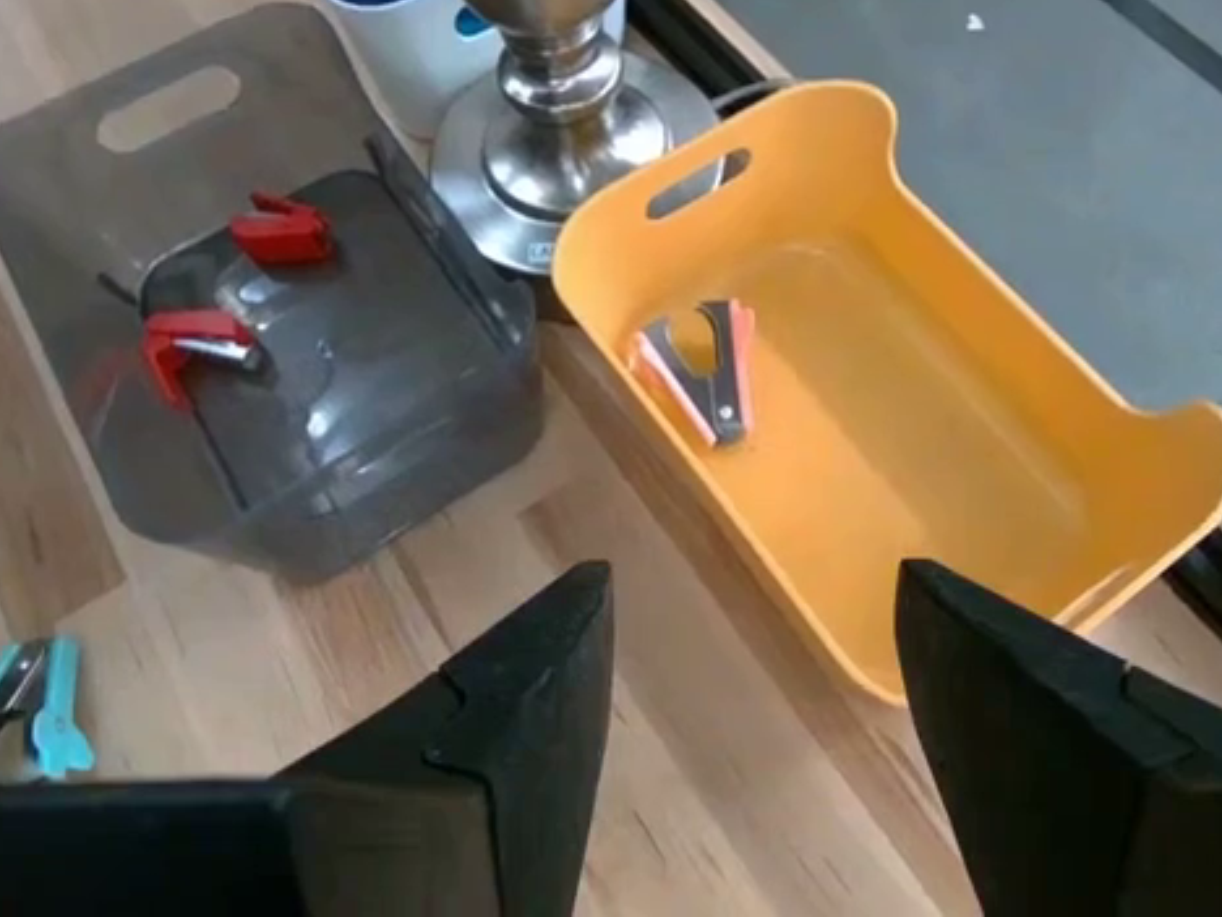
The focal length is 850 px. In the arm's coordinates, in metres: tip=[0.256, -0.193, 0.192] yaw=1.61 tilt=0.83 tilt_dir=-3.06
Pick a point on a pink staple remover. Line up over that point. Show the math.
Pink staple remover: pixel (714, 395)
Going straight down, the gripper lands at: (742, 769)
Error right in the image ≈ -0.009 m
Error up in the image ≈ 0.133 m
Image right, in the arm's axes = (cos(yaw), sin(yaw)) = (cos(1.61), sin(1.61)) = (-0.039, 0.999)
Image up, in the arm's axes = (-sin(yaw), cos(yaw)) = (-0.999, -0.039)
Move = error right · image right + error up · image up = -0.009 · (-0.039, 0.999) + 0.133 · (-0.999, -0.039) = (-0.133, -0.014) m
Target = tip + move = (0.256, -0.193) + (-0.133, -0.014) = (0.123, -0.207) m
Distance to move = √((-0.133)² + (-0.014)²) = 0.134 m
Lined up before moving (within 0.02 m)? 0.134 ≥ 0.02, so no
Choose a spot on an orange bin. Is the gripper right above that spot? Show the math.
Orange bin: pixel (946, 445)
Going straight down, the gripper lands at: (742, 769)
Error right in the image ≈ 0.082 m
Error up in the image ≈ 0.118 m
Image right, in the arm's axes = (cos(yaw), sin(yaw)) = (cos(1.61), sin(1.61)) = (-0.039, 0.999)
Image up, in the arm's axes = (-sin(yaw), cos(yaw)) = (-0.999, -0.039)
Move = error right · image right + error up · image up = 0.082 · (-0.039, 0.999) + 0.118 · (-0.999, -0.039) = (-0.121, 0.077) m
Target = tip + move = (0.256, -0.193) + (-0.121, 0.077) = (0.135, -0.116) m
Distance to move = √((-0.121)² + 0.077²) = 0.143 m
Lined up (within 0.02 m)? 0.143 ≥ 0.02, so no
